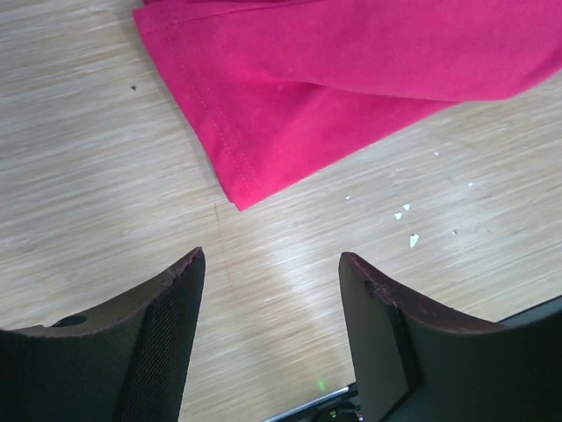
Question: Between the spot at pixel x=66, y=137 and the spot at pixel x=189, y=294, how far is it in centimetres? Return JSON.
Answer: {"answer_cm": 13.4}

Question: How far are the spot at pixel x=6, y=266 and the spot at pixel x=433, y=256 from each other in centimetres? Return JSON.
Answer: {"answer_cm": 36.1}

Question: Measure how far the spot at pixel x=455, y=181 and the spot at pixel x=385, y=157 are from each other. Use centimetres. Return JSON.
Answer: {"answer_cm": 8.4}

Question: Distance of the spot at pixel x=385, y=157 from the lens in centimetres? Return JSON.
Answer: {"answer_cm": 26.6}

